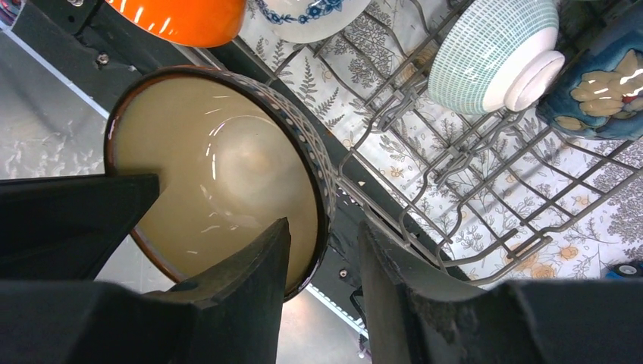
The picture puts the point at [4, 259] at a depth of 11.7 centimetres.
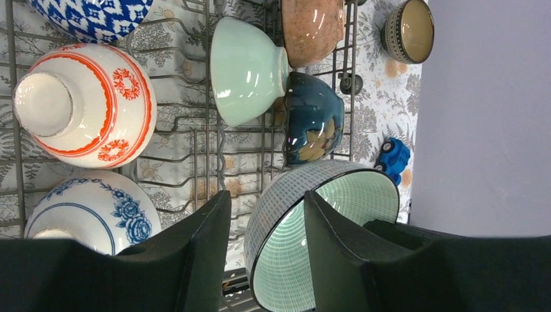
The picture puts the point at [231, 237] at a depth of 41.2 centimetres.
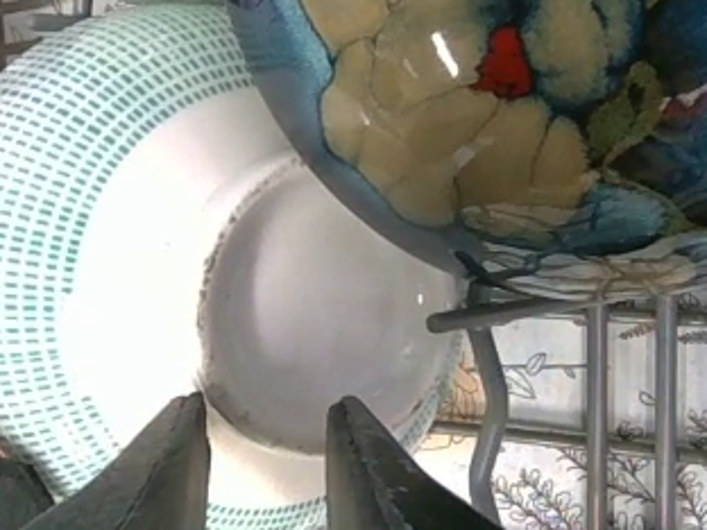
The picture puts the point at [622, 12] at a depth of 10.2 centimetres.
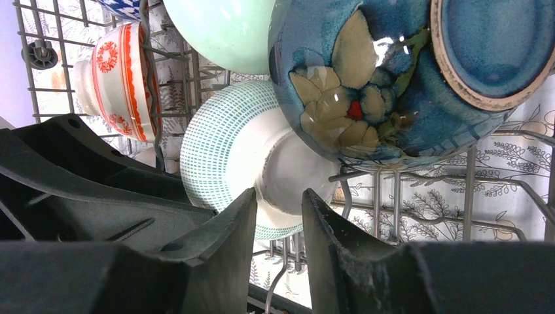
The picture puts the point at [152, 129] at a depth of 24.7 centimetres.
